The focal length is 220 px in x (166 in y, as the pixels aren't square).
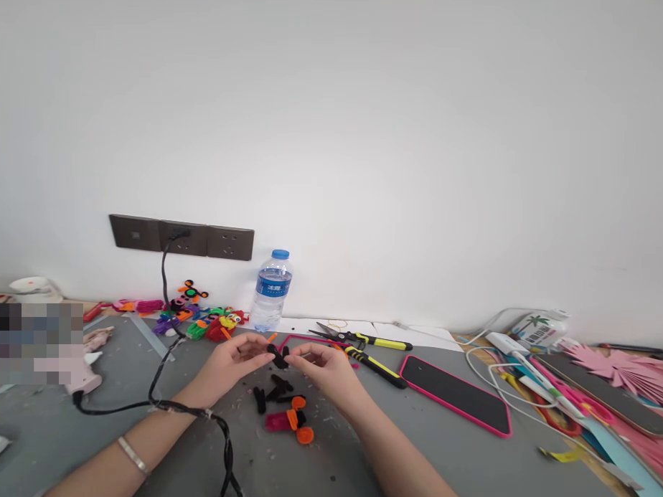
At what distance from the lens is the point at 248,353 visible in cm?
33.3

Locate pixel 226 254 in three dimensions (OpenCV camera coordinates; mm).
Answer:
(-201, 15, 394)

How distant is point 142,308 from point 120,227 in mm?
220

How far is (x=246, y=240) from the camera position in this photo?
390 millimetres

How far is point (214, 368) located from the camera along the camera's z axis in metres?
0.267

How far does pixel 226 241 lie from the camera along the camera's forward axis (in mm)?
379

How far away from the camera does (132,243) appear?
350 mm

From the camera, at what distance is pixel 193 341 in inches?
14.39

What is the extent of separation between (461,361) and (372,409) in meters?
0.310

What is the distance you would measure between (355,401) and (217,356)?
18.7 centimetres

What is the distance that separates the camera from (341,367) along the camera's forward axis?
29.6cm

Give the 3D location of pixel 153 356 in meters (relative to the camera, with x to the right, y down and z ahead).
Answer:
(-0.298, 0.244, 0.319)

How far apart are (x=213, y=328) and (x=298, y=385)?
0.189 m

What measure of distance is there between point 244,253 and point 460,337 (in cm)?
55.3

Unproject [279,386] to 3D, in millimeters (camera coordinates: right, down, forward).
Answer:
(-80, 277, 324)

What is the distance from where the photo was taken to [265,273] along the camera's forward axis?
39.1 cm

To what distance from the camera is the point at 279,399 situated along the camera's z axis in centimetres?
30.9
